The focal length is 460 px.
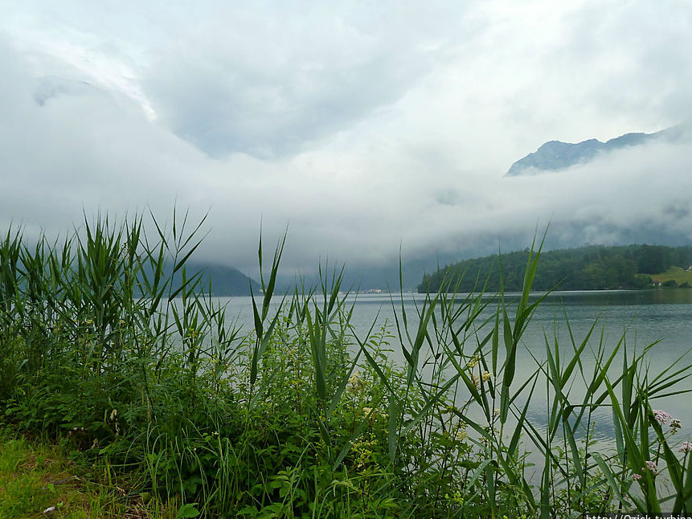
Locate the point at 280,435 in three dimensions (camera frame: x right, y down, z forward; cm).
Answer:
(-43, 117, 307)

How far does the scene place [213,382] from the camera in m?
3.36

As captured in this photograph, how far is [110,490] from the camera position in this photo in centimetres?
304

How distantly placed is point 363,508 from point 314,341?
2.85 ft

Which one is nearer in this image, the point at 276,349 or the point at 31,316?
the point at 276,349

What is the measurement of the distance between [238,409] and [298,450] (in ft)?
2.01

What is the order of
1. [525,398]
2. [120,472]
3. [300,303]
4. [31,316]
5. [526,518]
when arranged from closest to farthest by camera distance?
[526,518] < [120,472] < [300,303] < [31,316] < [525,398]

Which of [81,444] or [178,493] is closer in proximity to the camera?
[178,493]

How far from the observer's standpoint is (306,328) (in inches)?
144

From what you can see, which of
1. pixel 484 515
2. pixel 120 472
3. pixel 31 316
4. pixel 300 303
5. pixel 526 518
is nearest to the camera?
pixel 526 518

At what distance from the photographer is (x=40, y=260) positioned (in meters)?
4.92

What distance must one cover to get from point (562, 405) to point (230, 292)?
443 cm

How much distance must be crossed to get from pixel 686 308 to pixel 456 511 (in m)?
39.1

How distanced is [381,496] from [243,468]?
2.87 ft

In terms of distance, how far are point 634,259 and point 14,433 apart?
67.1 m

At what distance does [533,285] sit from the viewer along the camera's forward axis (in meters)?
2.45

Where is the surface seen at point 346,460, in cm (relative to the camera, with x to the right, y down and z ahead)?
(1, 131, 301)

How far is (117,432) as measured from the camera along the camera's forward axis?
10.8 feet

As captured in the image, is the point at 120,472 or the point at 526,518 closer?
the point at 526,518

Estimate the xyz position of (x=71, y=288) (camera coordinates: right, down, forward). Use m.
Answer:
(-2.62, 0.28, 4.44)

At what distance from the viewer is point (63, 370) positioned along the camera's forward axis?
412 cm

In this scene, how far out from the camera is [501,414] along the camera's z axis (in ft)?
7.76

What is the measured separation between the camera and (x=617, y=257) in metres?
50.9
